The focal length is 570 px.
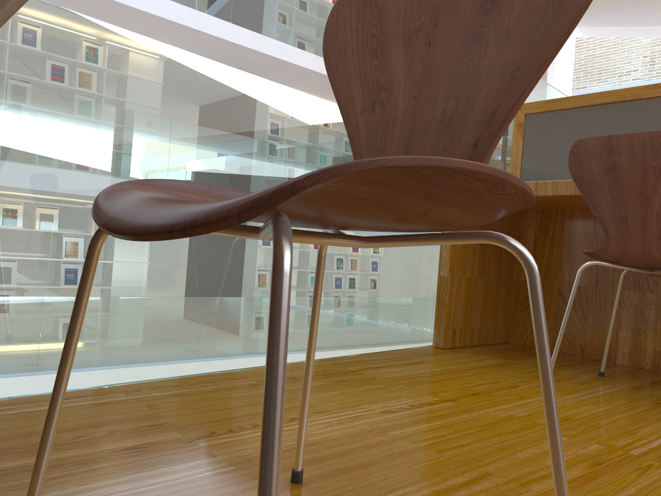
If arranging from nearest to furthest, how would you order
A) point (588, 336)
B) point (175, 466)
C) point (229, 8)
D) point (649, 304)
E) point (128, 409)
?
1. point (175, 466)
2. point (128, 409)
3. point (649, 304)
4. point (588, 336)
5. point (229, 8)

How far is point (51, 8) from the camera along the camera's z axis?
111 cm

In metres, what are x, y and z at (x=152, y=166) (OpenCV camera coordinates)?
(-0.40, -0.18, 1.28)

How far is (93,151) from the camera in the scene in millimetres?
1186

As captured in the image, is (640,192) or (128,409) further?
(640,192)

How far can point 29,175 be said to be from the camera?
43.2 inches

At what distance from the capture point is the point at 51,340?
114 centimetres

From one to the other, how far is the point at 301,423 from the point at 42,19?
91cm

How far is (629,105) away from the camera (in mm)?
2138

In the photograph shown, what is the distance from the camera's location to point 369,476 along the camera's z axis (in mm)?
857

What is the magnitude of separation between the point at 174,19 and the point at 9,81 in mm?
5953

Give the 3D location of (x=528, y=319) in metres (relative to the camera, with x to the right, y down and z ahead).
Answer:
(0.81, 0.29, 2.34)

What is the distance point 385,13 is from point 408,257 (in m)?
1.34

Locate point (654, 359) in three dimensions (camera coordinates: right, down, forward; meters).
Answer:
(1.12, 0.39, 1.98)

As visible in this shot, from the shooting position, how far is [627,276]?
2062 mm

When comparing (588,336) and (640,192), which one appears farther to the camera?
(588,336)

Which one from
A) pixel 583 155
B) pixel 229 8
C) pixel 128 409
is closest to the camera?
pixel 128 409

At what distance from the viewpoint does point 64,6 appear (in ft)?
20.6

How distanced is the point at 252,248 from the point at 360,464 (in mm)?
734

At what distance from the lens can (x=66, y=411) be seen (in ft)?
3.44

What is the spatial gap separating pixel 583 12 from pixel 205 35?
6904 mm

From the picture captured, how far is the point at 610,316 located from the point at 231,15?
6.27 meters
